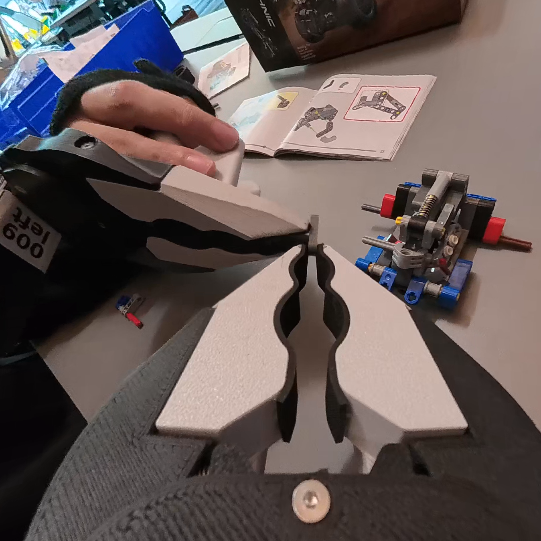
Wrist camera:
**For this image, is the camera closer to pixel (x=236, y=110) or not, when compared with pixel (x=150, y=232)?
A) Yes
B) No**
B

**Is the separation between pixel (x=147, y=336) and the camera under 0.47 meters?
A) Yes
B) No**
A

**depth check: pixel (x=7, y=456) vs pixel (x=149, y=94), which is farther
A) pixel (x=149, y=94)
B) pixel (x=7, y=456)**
B

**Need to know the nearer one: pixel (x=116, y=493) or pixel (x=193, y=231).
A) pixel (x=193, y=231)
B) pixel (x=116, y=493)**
B

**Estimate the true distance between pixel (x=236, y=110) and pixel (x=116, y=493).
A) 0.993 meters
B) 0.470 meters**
B

